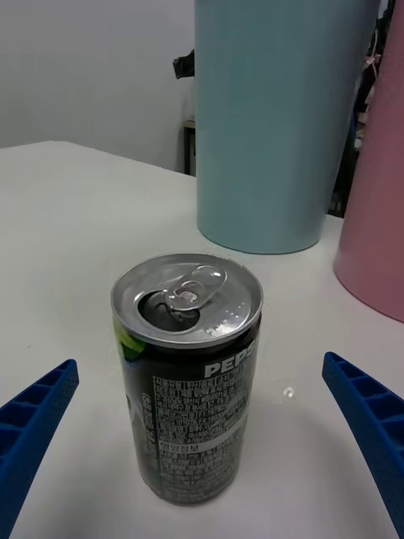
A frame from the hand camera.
**If the light blue bin at (269,127) were dragged vertically to the bottom of the photo, would the bottom-right quarter contain it?**
Yes

**If this photo were flipped vertically, which side would the light blue bin at (269,127) be on, right or left?**
Right

